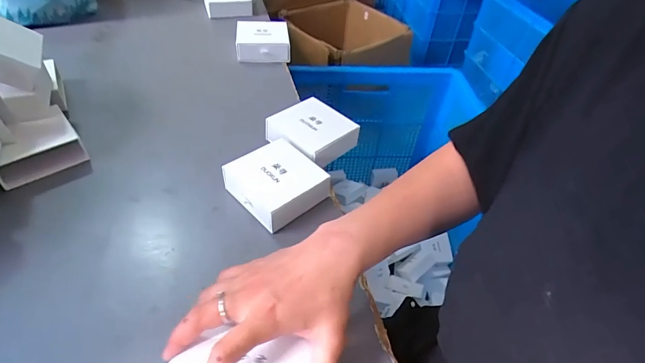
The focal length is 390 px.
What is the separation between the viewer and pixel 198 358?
1.004ft

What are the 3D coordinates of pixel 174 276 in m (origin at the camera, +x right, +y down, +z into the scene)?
(-0.153, 0.098, 0.404)

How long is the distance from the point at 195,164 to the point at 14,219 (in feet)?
0.667

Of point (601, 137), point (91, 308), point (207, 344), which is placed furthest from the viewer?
point (91, 308)

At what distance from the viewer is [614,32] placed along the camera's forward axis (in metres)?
0.192

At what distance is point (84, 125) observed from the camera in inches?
21.52

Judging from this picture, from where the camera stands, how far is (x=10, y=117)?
0.460 m

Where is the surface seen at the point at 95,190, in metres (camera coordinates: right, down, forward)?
(-0.275, 0.011, 0.473)

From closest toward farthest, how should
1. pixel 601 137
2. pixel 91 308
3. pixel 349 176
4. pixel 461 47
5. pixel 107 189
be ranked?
1. pixel 601 137
2. pixel 91 308
3. pixel 107 189
4. pixel 349 176
5. pixel 461 47

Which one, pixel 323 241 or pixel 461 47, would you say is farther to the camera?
pixel 461 47

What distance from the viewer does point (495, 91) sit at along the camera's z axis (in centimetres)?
192.6

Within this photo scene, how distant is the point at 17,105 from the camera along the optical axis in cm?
47.0

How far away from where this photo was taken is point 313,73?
3.909 feet

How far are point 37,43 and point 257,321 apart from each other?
462 millimetres

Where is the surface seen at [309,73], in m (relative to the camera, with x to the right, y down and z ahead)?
(-0.039, -0.329, 1.191)

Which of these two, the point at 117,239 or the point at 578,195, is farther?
the point at 117,239

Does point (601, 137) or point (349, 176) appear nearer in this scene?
point (601, 137)

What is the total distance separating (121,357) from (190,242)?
0.130 m

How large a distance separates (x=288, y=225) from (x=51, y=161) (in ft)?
1.006

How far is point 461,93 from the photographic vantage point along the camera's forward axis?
132.3cm

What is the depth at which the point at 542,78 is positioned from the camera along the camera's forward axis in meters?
0.236

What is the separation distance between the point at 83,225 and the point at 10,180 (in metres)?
0.115

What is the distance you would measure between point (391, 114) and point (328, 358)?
1102 millimetres
